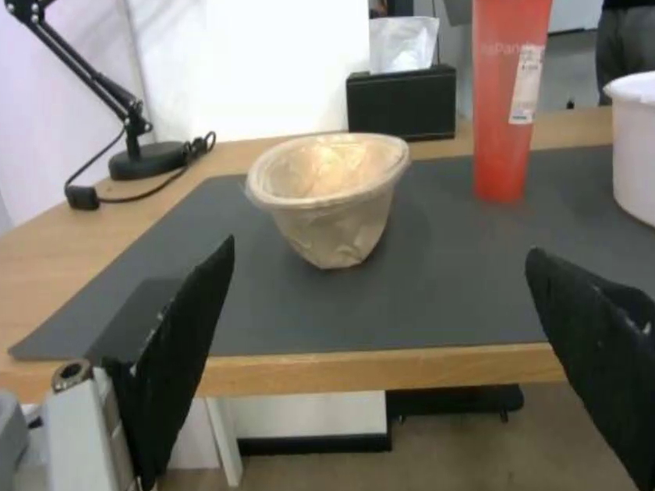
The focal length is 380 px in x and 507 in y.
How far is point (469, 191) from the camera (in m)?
0.468
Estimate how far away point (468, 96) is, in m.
2.987
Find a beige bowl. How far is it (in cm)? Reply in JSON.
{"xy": [338, 213], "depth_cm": 29.1}
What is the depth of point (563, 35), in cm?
260.4
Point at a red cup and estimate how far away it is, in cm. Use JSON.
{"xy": [510, 7], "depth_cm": 35.9}
